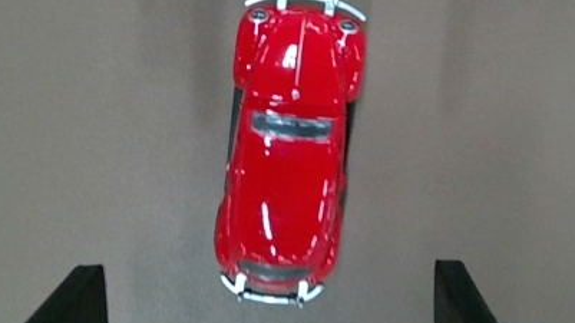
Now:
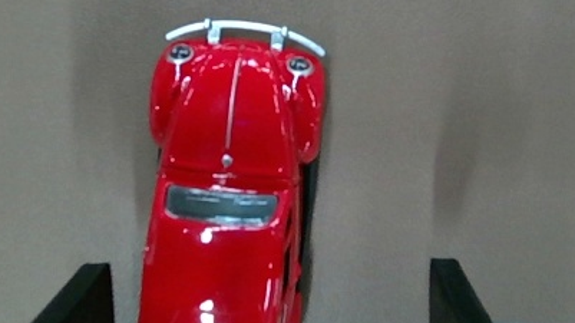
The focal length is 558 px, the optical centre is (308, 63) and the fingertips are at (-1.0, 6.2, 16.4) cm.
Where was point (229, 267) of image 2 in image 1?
[296, 172]
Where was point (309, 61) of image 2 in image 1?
[354, 23]
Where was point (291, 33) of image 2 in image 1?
[340, 3]
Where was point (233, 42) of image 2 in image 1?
[297, 8]
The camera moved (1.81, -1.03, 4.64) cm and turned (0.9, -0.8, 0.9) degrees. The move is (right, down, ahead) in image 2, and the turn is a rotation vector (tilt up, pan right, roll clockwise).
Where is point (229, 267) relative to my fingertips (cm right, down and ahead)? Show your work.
Same point in image 1: (296, 172)
Lens distortion: small
Corrected for the turn = (296, 172) rotated by (-0.9, 0.8, -0.9) degrees = (306, 181)
Parallax in y = 181 - 267 = -86 px
Pixels from centre = 181 - 63 = 118 px
Depth = (focal length · move down - pixels from centre · move ahead) / parallax = (558 · (-1.03) - 118 · 4.64) / (-86) = (-574.74 - 547.52) / (-86) = -1122.26 / (-86) = 13.0 cm
Right of the camera = (x - centre x) · depth / focal length = (229 - 308) · 13.0 / 558 = -1.8 cm
Down from the camera = (y - centre y) · depth / focal length = (267 - 63) · 13.0 / 558 = 4.8 cm
Offset = (right, down, depth) - fingertips = (-1.8, 4.8, 13.0) - (-1.0, 6.2, 16.4) = (-0.8, -1.4, -3.4) cm
Is that point where the fingertips would close? maybe
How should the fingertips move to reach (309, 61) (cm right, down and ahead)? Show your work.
Same point in image 1: (354, 23)
Lens distortion: small
Corrected for the turn = (354, 23) rotated by (-0.9, 0.8, -0.9) degrees = (361, 31)
Parallax in x = 361 - 309 = 52 px
Pixels from centre = 361 - 308 = 53 px
Depth = (focal length · move right - pixels from centre · move ahead) / parallax = (558 · 1.81 - 53 · 4.64) / 52 = (1009.98 - 245.92) / 52 = 764.06 / 52 = 14.7 cm
Right of the camera = (x - centre x) · depth / focal length = (309 - 308) · 14.7 / 558 = 0.0 cm
Down from the camera = (y - centre y) · depth / focal length = (61 - 63) · 14.7 / 558 = -0.1 cm
Offset = (right, down, depth) - fingertips = (0.0, -0.1, 14.7) - (-1.0, 6.2, 16.4) = (1.0, -6.3, -1.7) cm
Is that point where the fingertips would close? no
